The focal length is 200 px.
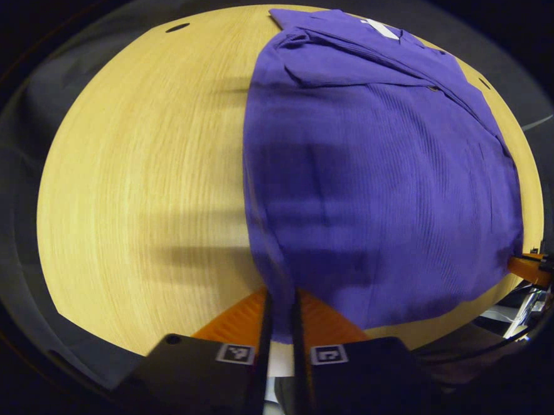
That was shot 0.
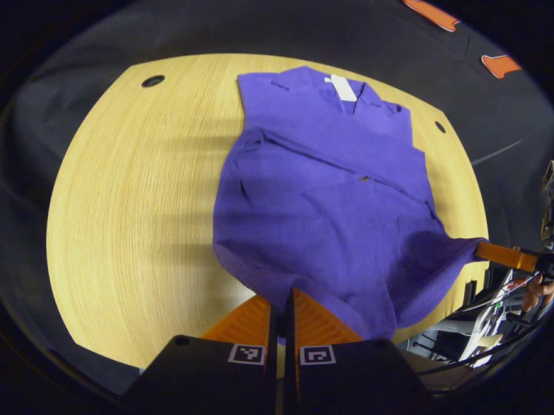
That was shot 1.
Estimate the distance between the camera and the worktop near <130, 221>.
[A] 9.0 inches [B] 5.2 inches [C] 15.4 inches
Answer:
[A]
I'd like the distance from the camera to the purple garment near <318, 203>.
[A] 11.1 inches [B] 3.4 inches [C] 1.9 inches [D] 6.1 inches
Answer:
[A]
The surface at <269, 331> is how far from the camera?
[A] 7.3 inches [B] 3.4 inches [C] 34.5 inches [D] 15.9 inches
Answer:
[B]
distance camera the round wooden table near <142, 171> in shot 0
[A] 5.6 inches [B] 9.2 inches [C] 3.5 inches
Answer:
[A]
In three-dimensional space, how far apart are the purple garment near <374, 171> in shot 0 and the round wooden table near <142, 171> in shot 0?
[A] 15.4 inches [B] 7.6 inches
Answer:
[B]
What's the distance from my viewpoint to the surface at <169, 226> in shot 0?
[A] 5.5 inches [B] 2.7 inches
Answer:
[A]
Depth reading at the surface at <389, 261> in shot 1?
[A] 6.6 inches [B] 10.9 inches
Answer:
[B]
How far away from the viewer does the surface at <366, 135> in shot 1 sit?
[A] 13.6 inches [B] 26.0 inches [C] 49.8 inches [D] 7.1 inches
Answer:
[A]
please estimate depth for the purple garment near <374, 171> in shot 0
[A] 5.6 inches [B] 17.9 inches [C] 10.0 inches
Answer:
[A]
